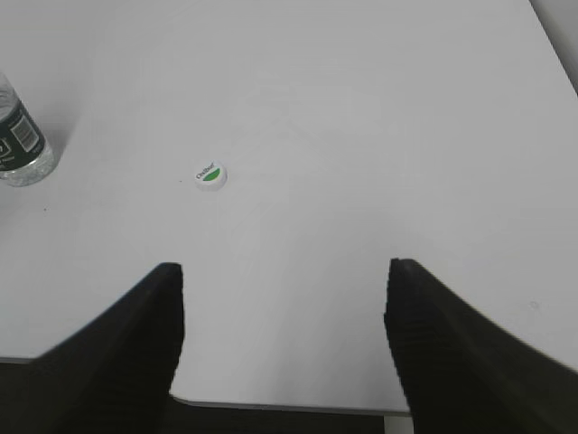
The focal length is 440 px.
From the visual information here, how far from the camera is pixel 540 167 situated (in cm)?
43.5

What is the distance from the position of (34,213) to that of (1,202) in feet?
0.127

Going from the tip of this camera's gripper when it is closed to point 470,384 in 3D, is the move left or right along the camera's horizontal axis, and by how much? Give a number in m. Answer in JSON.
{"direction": "right", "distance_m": 0.030}

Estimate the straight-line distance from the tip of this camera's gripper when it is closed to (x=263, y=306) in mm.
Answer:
243

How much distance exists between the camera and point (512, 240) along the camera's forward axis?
388 millimetres

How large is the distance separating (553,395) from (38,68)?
0.619 m

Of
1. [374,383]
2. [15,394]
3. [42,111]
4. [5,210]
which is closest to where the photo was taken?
[15,394]

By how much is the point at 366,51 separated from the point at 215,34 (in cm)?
19.5

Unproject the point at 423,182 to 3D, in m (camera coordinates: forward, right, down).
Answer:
(0.427, 0.127, -0.018)

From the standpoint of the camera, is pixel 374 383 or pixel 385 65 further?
pixel 385 65

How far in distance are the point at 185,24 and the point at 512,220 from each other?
46.2 centimetres

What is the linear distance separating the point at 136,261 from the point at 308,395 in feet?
0.591

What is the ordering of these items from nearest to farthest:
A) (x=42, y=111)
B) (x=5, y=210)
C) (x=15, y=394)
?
1. (x=15, y=394)
2. (x=5, y=210)
3. (x=42, y=111)

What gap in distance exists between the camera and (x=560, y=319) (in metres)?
0.345

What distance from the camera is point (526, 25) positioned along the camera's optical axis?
0.575 metres

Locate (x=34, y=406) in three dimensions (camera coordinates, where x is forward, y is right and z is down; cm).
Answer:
(6.2, -3.6, 2.9)

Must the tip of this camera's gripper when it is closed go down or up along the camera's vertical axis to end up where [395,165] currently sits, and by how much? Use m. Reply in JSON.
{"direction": "up", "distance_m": 0.061}

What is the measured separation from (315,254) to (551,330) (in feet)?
0.620

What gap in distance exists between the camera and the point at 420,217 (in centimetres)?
40.3

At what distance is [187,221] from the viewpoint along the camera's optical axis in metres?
0.405

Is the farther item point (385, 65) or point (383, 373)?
point (385, 65)

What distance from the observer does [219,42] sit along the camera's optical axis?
0.568 m

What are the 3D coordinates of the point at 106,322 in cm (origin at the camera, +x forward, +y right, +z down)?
(8.7, -3.6, 2.4)

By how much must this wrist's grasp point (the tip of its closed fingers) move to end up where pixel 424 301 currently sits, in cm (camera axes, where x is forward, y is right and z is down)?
(-2.7, 2.9, -0.4)

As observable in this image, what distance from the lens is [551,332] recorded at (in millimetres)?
340

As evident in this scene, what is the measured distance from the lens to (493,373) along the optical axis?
7.0cm
